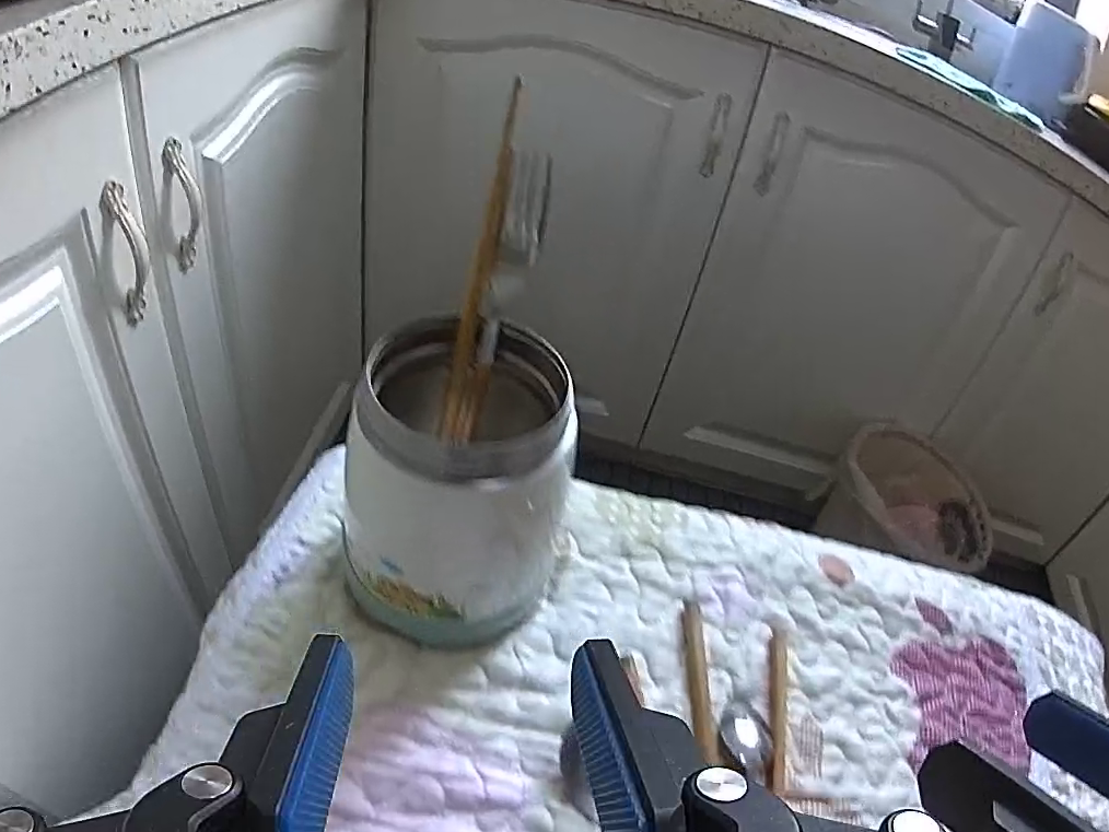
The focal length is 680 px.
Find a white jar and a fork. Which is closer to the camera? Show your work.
White jar: pixel (455, 481), depth ~ 24.3 cm
Fork: pixel (526, 221), depth ~ 27.3 cm
Depths: 24.3 < 27.3
Closer: white jar
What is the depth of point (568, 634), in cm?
32.8
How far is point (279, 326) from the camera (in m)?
0.702
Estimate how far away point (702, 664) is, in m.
0.316
